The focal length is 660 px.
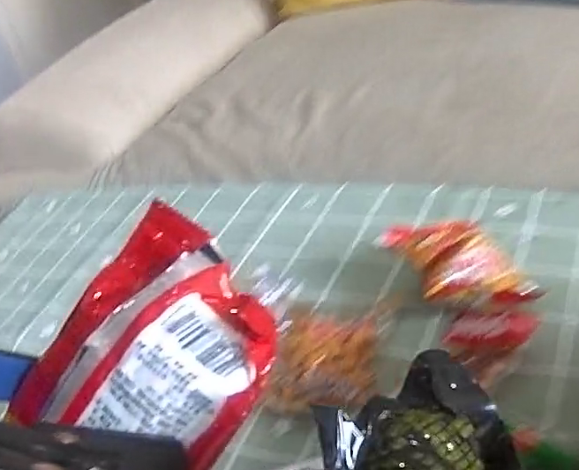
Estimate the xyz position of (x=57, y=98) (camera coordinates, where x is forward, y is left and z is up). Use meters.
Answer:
(0.978, 0.365, 0.219)

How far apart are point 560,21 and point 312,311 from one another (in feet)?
1.967

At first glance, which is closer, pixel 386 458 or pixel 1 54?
pixel 386 458

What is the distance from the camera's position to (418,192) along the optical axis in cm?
59.3

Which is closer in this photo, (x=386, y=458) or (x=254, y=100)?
(x=386, y=458)

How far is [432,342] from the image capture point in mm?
436

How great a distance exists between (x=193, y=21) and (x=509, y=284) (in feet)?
2.949

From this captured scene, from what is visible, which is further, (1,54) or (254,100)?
(1,54)

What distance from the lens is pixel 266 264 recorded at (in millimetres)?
565

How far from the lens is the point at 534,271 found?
46.5 cm

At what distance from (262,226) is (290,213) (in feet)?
0.095

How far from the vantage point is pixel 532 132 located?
63.2 centimetres

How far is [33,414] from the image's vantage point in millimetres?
208

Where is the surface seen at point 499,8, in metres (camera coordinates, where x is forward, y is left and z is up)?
(0.918, -0.297, 0.349)

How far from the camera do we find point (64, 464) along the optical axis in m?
0.144

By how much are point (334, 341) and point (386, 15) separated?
0.726m

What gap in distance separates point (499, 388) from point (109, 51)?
35.89 inches

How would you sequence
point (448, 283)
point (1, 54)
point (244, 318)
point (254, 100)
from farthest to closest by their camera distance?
1. point (1, 54)
2. point (254, 100)
3. point (448, 283)
4. point (244, 318)

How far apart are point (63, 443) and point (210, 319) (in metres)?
0.065

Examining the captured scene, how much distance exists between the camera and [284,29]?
43.37 inches

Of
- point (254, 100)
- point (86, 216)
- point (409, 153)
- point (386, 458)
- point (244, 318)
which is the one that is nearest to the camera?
point (386, 458)

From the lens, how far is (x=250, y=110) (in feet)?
2.762

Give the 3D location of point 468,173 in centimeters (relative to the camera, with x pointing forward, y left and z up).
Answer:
(61.6, -16.8, 6.1)
